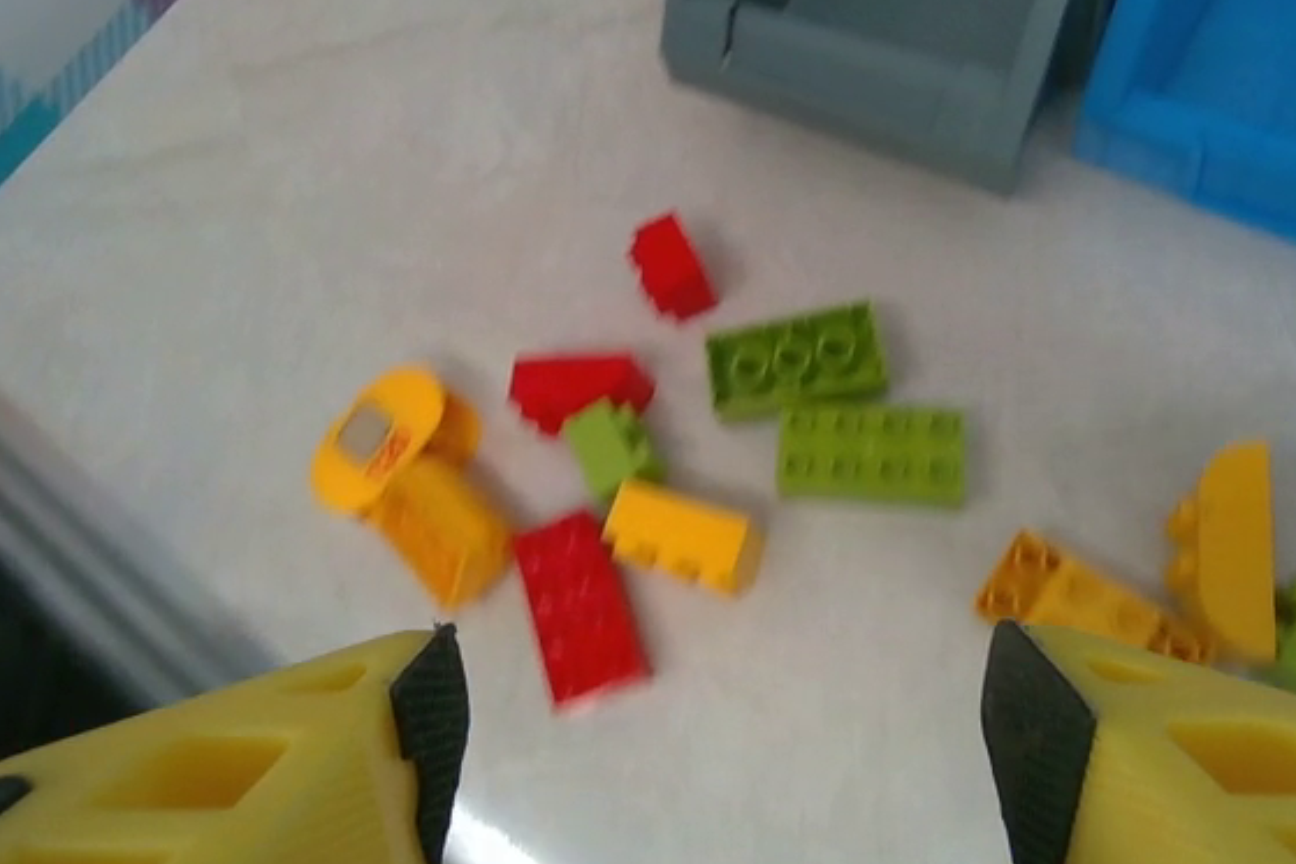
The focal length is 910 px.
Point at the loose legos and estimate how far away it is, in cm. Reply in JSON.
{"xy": [794, 360], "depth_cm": 33.6}
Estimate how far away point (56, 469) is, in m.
0.42
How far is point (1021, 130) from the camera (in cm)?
30.7
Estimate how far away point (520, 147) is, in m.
0.43
